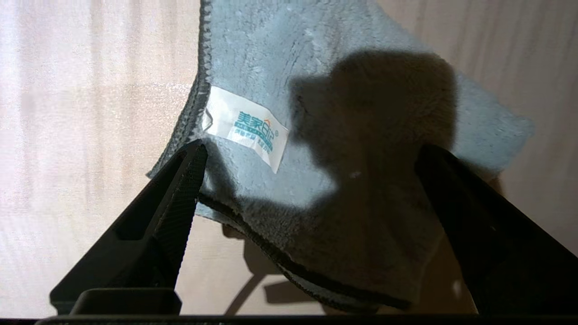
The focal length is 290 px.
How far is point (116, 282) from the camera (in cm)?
6.3
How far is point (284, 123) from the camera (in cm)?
12.2
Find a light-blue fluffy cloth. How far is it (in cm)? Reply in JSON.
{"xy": [368, 98], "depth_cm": 12.5}
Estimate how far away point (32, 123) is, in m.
0.159
